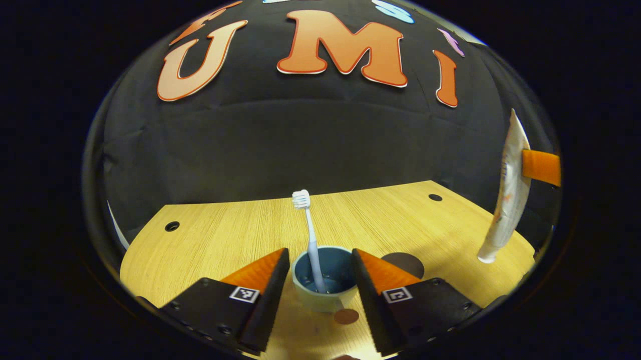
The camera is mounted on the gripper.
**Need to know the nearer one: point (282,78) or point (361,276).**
Going with point (361,276).

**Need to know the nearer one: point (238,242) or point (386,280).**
Going with point (386,280).

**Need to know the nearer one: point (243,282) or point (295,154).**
Going with point (243,282).

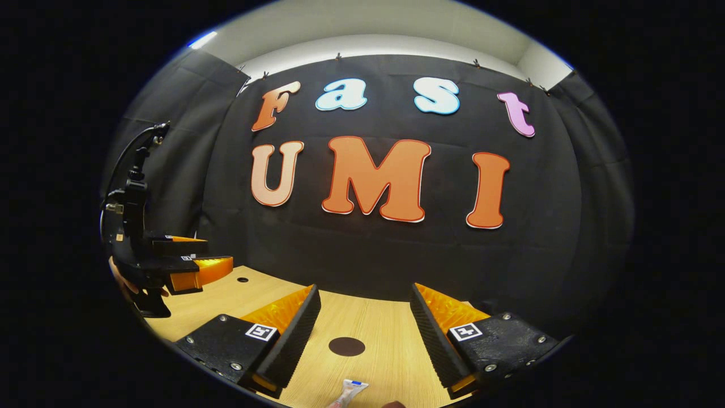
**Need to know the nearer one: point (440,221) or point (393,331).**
Going with point (393,331).

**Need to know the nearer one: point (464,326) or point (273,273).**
Going with point (464,326).

